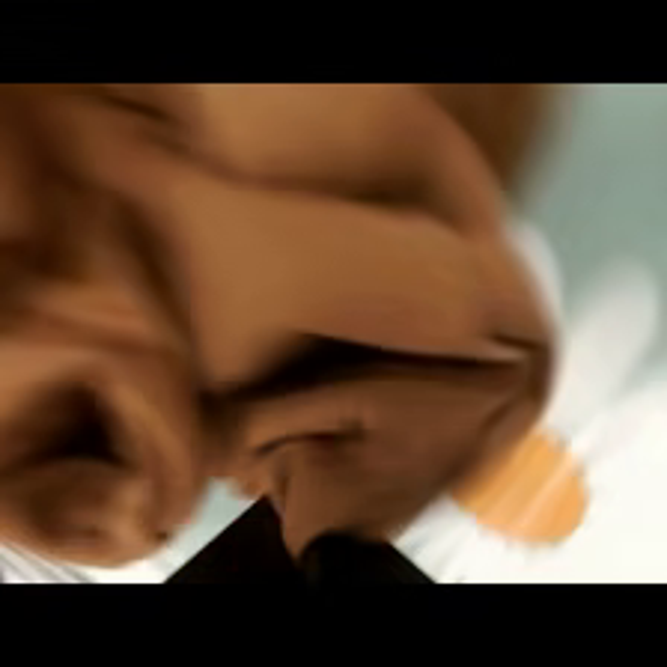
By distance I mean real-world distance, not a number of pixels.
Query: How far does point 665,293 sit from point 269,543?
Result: roughly 9.7 cm
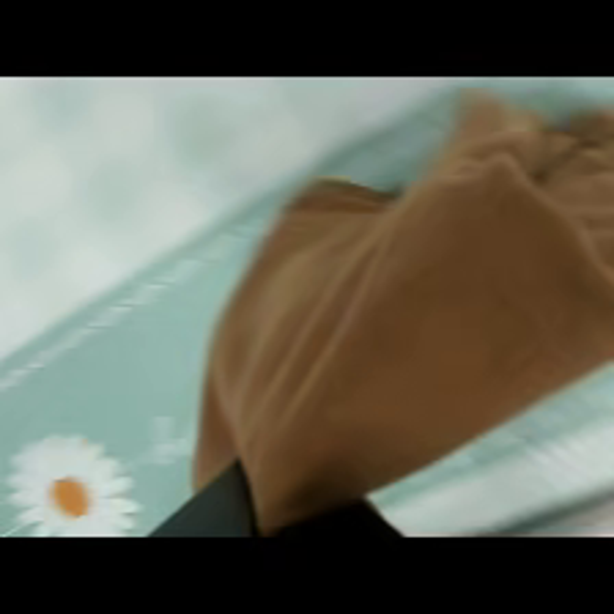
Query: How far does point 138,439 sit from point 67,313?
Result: roughly 11.7 cm
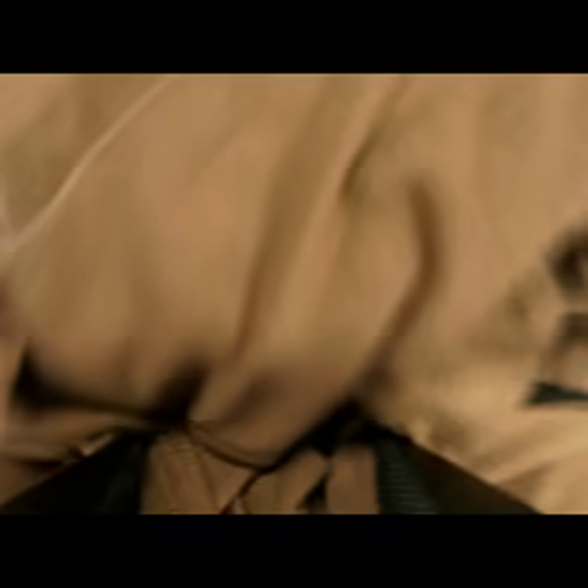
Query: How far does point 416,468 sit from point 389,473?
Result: roughly 1.4 cm
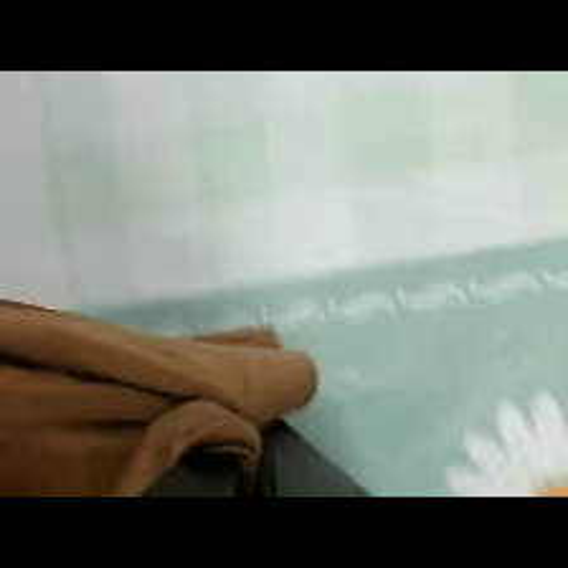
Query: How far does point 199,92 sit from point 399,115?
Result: roughly 10.5 cm
